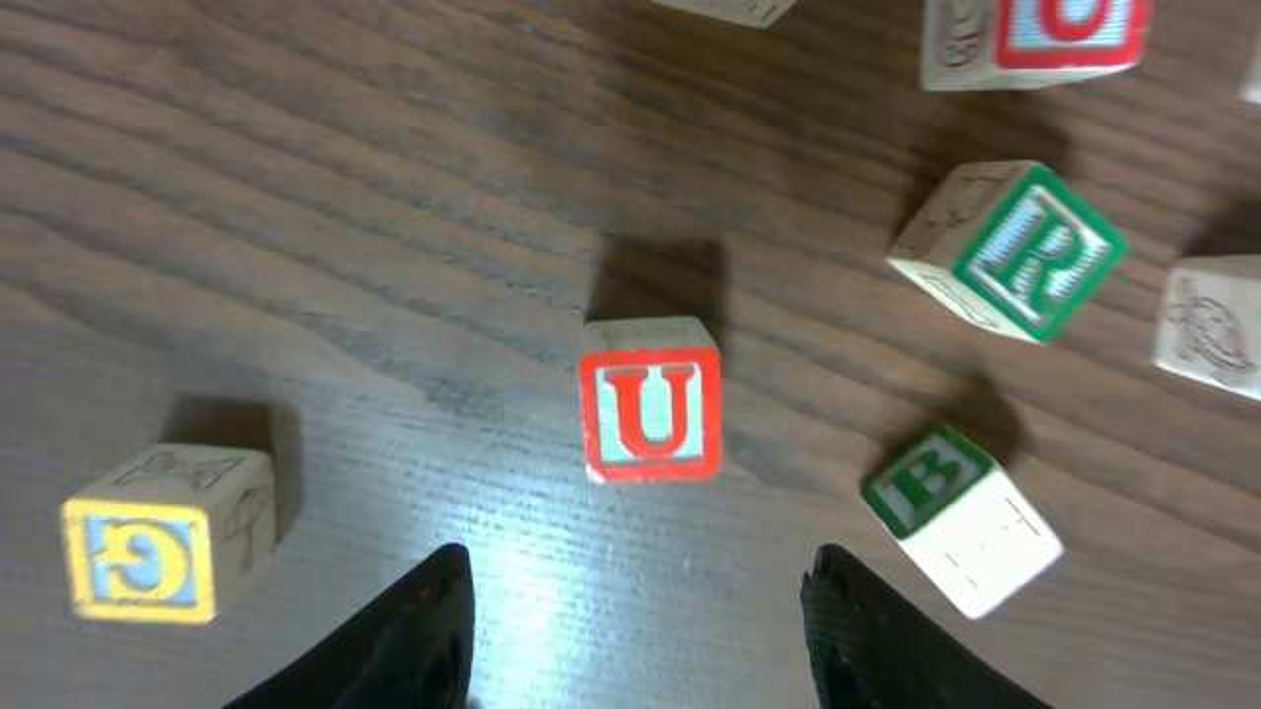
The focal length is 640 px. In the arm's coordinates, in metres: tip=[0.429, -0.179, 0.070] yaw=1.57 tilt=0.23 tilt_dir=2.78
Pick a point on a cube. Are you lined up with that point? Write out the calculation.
Cube: pixel (651, 365)
Spot straight below the gripper: (614, 459)
Gap right in the picture ≈ 0.008 m
Gap up in the picture ≈ 0.021 m
Picture right, in the arm's axes = (cos(yaw), sin(yaw)) = (cos(1.57), sin(1.57)) = (0.001, 1.000)
Picture up, in the arm's axes = (-sin(yaw), cos(yaw)) = (-1.000, 0.001)
Move = gap right · picture right + gap up · picture up = 0.008 · (0.001, 1.000) + 0.021 · (-1.000, 0.001) = (-0.021, 0.008) m
New position = tip + move = (0.429, -0.179) + (-0.021, 0.008) = (0.408, -0.171) m
Distance to move = √((-0.021)² + 0.008²) = 0.022 m
Lined up (within 0.02 m)? 0.022 ≥ 0.02, so no
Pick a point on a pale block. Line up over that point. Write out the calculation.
Pale block: pixel (1210, 308)
Spot straight below the gripper: (614, 459)
Gap right in the picture ≈ 0.147 m
Gap up in the picture ≈ 0.031 m
Picture right, in the arm's axes = (cos(yaw), sin(yaw)) = (cos(1.57), sin(1.57)) = (0.001, 1.000)
Picture up, in the arm's axes = (-sin(yaw), cos(yaw)) = (-1.000, 0.001)
Move = gap right · picture right + gap up · picture up = 0.147 · (0.001, 1.000) + 0.031 · (-1.000, 0.001) = (-0.031, 0.147) m
New position = tip + move = (0.429, -0.179) + (-0.031, 0.147) = (0.398, -0.032) m
Distance to move = √((-0.031)² + 0.147²) = 0.150 m
Lined up before the move (within 0.02 m)? 0.150 ≥ 0.02, so no
